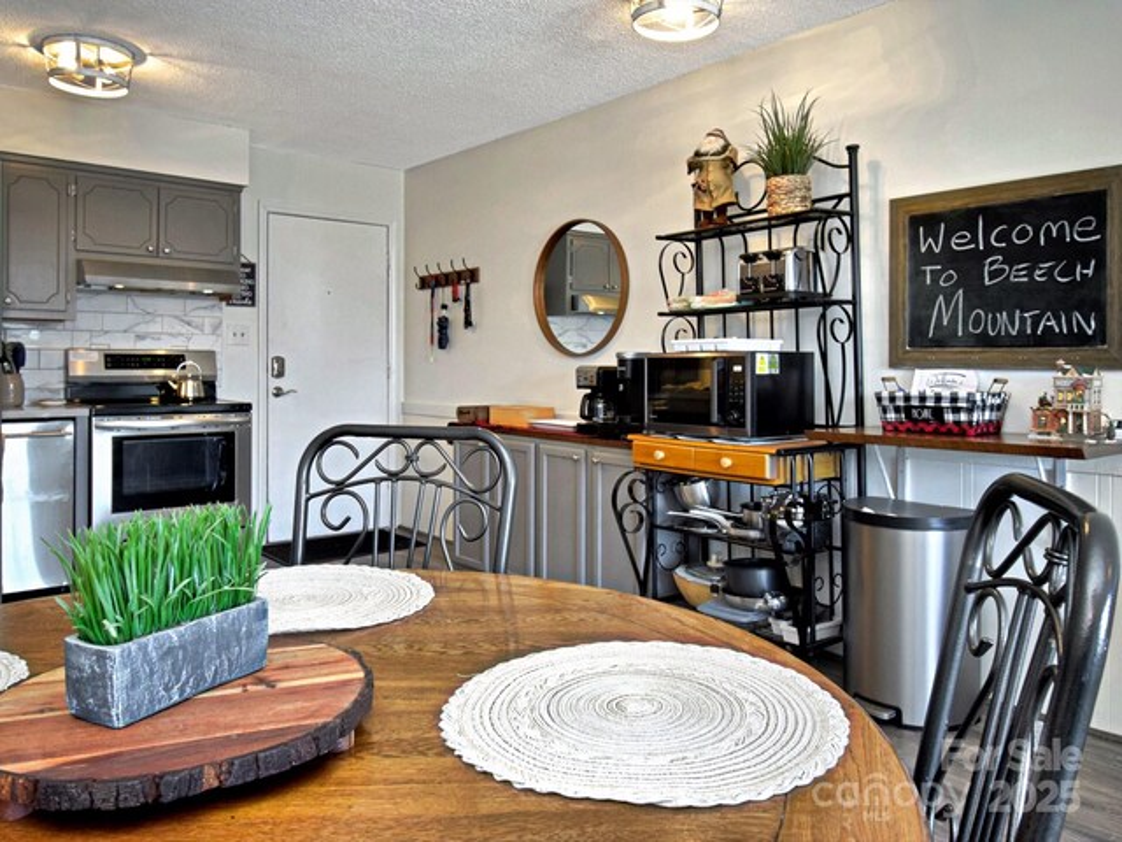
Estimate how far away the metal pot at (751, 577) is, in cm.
311.9
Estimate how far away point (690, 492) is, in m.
3.420
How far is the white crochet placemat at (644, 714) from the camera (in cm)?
86.7
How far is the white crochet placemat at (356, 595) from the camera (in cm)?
135.3
